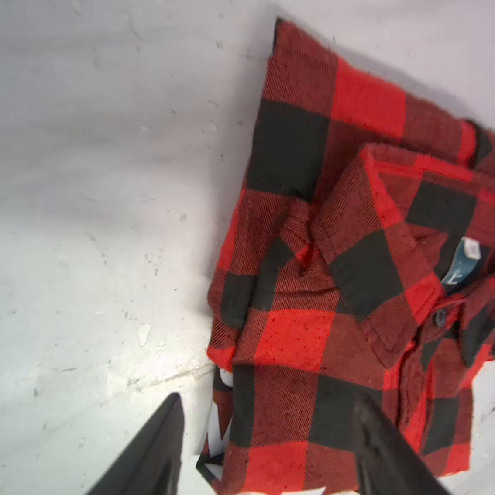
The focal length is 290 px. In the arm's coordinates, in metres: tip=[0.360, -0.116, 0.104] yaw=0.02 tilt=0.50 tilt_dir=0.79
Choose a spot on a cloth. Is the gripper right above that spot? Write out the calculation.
Cloth: pixel (335, 257)
Going straight down, the gripper lands at: (225, 336)
Error right in the image ≈ 0.049 m
Error up in the image ≈ 0.039 m
Image right, in the arm's axes = (cos(yaw), sin(yaw)) = (cos(0.02), sin(0.02)) = (1.000, 0.020)
Image up, in the arm's axes = (-sin(yaw), cos(yaw)) = (-0.020, 1.000)
Move = error right · image right + error up · image up = 0.049 · (1.000, 0.020) + 0.039 · (-0.020, 1.000) = (0.048, 0.040) m
New position = tip + move = (0.360, -0.116) + (0.048, 0.040) = (0.408, -0.076) m
Length of the move = √(0.048² + 0.040²) = 0.062 m
Lined up (within 0.02 m)? 0.062 ≥ 0.02, so no
